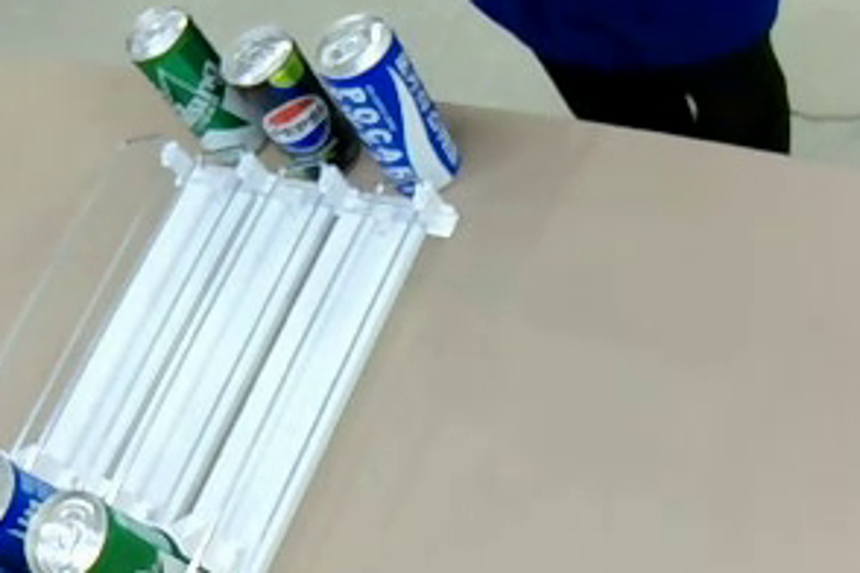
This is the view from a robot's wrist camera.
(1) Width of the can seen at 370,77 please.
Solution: 49 mm
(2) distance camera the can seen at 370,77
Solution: Maybe 621 mm.
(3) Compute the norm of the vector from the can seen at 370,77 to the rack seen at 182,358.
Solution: approx 237 mm
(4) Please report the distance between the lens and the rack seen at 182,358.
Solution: 729 mm.
